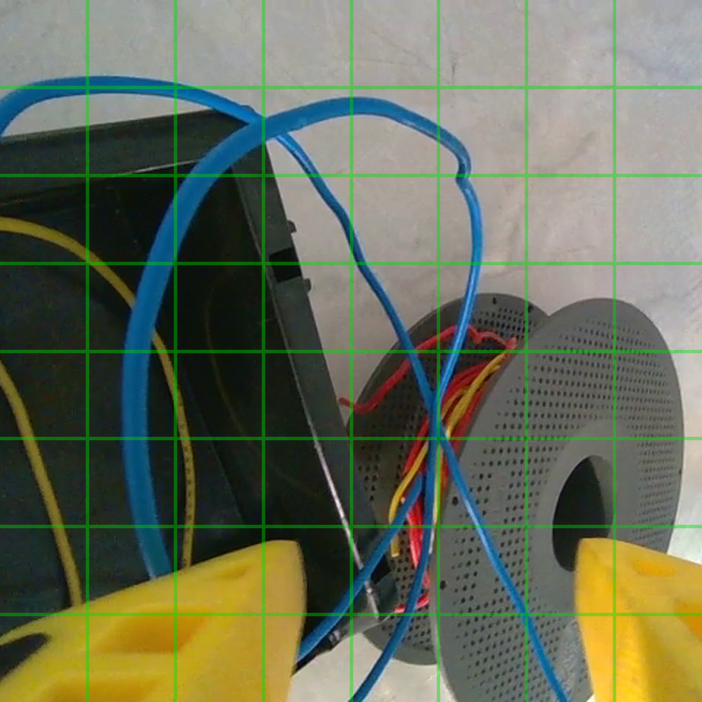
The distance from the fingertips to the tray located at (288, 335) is 67 millimetres.
